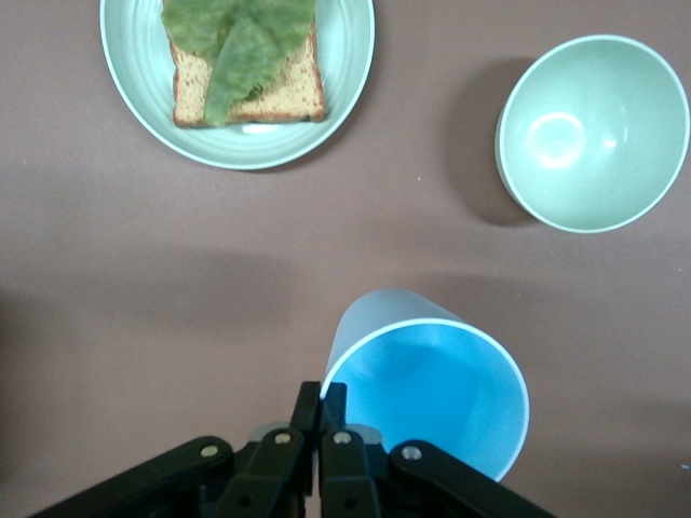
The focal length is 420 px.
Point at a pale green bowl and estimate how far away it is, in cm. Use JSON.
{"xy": [591, 145], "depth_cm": 33.7}
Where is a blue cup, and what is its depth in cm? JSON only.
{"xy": [428, 378], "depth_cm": 22.0}
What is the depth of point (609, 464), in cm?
39.6
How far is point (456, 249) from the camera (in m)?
0.36
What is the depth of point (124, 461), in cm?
38.5
